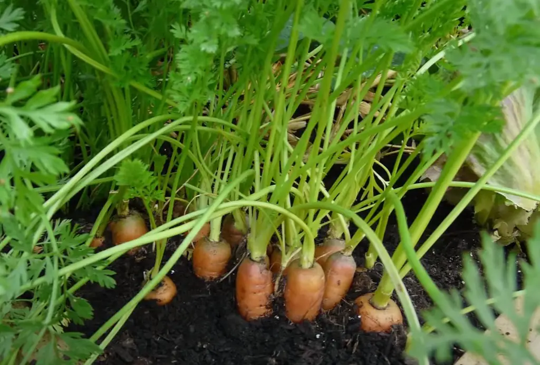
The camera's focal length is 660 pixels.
Prompt: How long is the cluster of carrots at pixel column 264, row 274, measured along its longest visible side? Answer in inches.
Response: 9.6 in

Prompt: Can I get the width of the green stem at pixel column 426, row 213? Answer in inches.
Response: 0.4 in

Prompt: For this image, determine the depth of the green stem at pixel column 426, row 213. Answer in inches.
Response: 18.9 in

